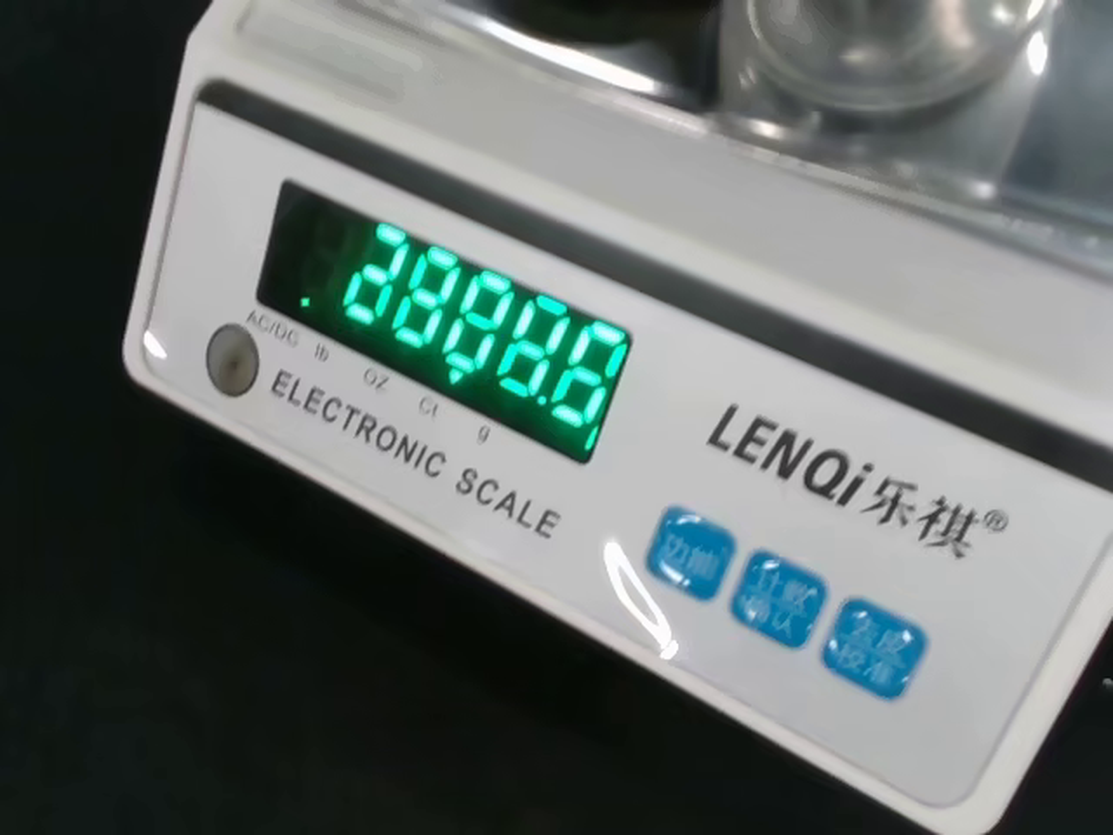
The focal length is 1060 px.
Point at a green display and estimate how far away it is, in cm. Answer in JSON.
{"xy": [499, 347], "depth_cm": 19.0}
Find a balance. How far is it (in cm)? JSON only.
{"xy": [698, 313], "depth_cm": 17.3}
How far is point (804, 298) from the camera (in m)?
0.167
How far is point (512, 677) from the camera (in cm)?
21.0
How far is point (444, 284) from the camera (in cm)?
19.3
